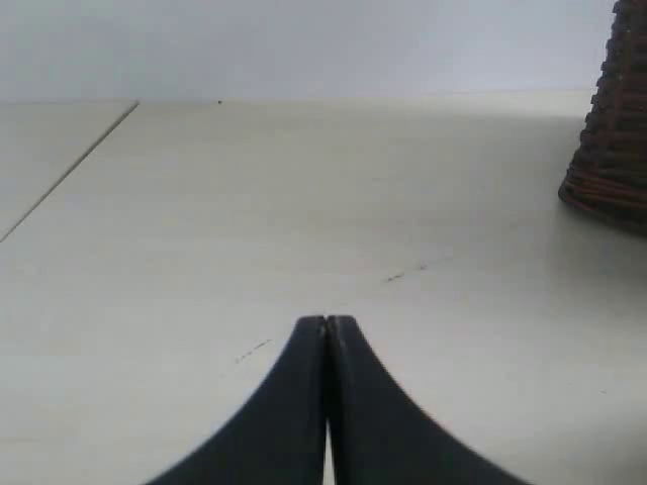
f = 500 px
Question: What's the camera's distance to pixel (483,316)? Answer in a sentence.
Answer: The depth of pixel (483,316) is 33.5 centimetres.

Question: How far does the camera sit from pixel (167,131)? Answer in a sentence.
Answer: Looking through the camera, pixel (167,131) is about 60.4 centimetres away.

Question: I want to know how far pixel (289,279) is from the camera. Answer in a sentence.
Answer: Relative to the camera, pixel (289,279) sits at a depth of 37.8 centimetres.

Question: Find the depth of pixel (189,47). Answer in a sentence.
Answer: Pixel (189,47) sits 63.5 centimetres from the camera.

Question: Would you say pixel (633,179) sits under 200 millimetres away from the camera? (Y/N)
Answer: N

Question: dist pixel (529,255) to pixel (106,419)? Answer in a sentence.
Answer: Measured point to point, pixel (529,255) and pixel (106,419) are 31.0 centimetres apart.

